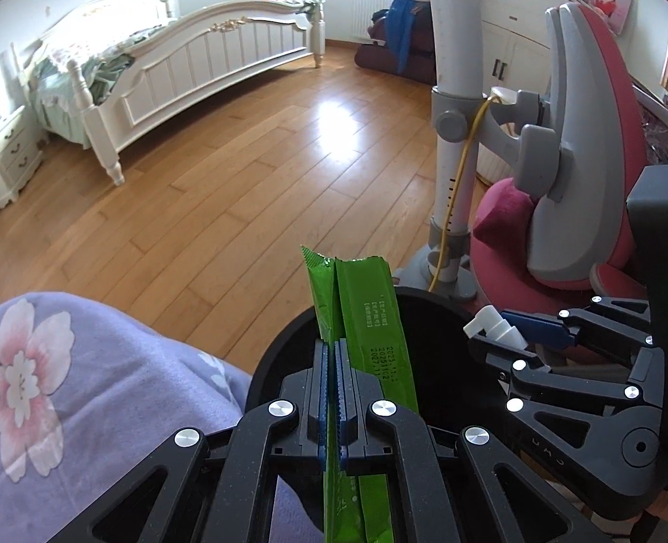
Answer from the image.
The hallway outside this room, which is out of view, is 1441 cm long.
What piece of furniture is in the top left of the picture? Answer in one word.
Bed

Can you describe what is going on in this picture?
A black gripper holds a green wrapper over a black bin in a bedroom with a wooden floor, a white bed and a pink-and-grey chair.

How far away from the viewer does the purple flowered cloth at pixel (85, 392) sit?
~12.9 cm

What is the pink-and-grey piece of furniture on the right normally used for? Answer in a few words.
Sitting on

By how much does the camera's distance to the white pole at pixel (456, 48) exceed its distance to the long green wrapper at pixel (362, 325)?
~17.4 cm

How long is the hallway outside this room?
The hallway is 1441 cm long.

